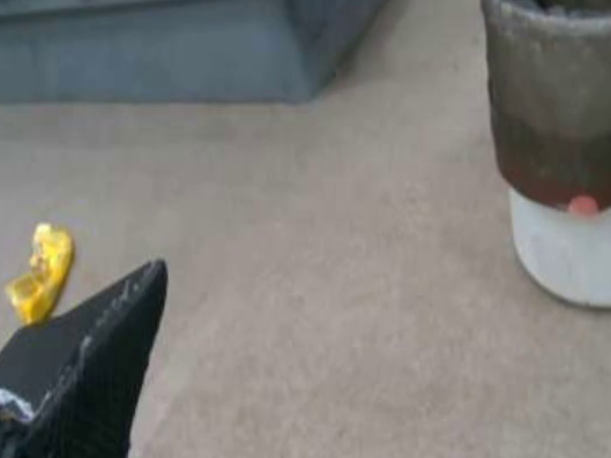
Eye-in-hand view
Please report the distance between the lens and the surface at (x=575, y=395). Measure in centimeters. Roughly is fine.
about 53 cm
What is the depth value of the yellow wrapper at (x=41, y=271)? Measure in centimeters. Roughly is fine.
about 90 cm
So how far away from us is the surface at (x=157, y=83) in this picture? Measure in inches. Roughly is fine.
about 50 in
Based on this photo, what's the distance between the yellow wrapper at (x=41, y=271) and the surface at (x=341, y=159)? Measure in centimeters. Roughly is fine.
about 48 cm
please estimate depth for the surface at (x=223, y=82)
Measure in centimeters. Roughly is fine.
about 118 cm
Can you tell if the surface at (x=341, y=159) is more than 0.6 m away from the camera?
yes
